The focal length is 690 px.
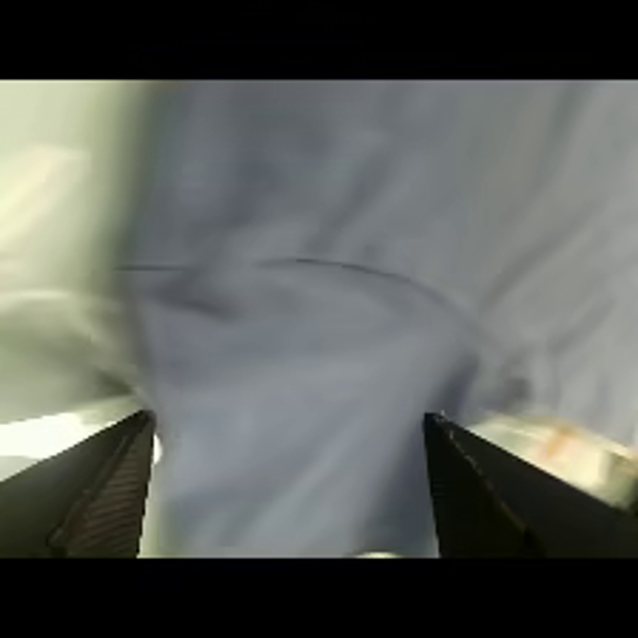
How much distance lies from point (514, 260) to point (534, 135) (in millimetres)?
56

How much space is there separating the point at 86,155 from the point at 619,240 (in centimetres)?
28.8

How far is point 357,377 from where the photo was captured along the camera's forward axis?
248 millimetres

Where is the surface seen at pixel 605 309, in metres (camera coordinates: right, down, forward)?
(0.173, -0.012, 0.384)

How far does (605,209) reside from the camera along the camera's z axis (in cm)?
31.1

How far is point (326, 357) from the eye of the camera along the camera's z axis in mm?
228

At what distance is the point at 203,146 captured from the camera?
0.506ft

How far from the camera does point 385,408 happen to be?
275 mm

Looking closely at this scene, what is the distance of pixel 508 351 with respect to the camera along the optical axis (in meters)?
0.324

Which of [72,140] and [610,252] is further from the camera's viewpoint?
[610,252]

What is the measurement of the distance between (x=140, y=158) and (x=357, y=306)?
9.8cm

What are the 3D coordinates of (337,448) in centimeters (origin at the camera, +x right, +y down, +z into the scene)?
(1.6, 4.6, 26.8)

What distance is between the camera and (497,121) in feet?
0.714

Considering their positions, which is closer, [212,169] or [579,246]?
[212,169]

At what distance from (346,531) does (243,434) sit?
11.8 cm

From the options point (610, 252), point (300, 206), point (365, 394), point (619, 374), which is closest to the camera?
point (300, 206)

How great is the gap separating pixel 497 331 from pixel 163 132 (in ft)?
0.656

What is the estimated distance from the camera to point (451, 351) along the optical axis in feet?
0.935

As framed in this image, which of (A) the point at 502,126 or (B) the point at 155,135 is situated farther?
(A) the point at 502,126

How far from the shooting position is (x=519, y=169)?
0.243 metres

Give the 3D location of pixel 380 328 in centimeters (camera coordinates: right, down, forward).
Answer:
(2.9, 0.0, 24.0)

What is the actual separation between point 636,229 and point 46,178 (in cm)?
30.8

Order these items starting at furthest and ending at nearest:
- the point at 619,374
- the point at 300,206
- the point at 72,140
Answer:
the point at 619,374 > the point at 300,206 > the point at 72,140
